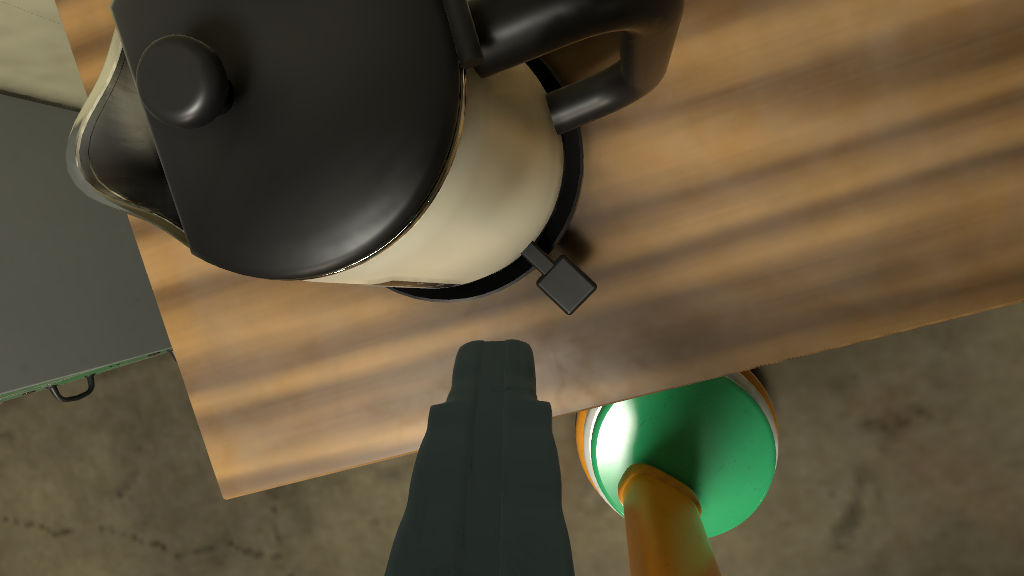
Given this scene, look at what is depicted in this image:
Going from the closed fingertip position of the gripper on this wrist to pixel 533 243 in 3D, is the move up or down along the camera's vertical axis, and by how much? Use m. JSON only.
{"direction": "up", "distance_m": 0.050}

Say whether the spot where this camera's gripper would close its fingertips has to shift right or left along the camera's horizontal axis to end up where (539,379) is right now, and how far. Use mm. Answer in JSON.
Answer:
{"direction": "right", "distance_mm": 24}

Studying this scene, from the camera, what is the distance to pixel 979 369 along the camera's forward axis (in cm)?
117.8

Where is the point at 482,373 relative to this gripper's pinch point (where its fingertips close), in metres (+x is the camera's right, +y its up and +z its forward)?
(-0.003, 0.001, -0.024)

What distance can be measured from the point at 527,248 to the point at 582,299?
45 millimetres

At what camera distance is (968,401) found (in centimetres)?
118.7

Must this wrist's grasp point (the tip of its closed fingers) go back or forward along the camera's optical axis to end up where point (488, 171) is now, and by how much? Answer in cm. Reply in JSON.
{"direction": "forward", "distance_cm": 3.8}

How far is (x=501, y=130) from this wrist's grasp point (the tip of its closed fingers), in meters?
0.091

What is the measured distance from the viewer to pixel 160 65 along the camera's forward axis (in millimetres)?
147

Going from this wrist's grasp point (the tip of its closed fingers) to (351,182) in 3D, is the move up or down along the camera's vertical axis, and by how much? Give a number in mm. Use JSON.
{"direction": "up", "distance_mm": 54}

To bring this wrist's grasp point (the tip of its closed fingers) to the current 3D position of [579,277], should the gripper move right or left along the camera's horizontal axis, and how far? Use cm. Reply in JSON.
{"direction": "right", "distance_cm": 4.5}

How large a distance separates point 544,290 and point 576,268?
0.077 ft

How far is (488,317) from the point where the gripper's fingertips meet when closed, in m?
0.223

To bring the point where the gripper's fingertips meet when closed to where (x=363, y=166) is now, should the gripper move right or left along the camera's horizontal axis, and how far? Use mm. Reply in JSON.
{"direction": "left", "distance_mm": 38}

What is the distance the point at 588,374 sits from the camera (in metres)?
0.383

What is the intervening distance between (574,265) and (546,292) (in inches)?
0.93

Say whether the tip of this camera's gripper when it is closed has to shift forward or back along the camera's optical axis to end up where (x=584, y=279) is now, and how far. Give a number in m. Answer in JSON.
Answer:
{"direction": "forward", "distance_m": 0.170}

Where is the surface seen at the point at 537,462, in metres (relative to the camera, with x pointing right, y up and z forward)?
(0.005, -0.033, 0.105)

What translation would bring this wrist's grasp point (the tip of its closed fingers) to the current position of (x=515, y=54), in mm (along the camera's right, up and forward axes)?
(6, 96, 8)

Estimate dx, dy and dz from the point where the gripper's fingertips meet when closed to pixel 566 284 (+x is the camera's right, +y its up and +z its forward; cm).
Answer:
(3.8, 2.5, 17.1)
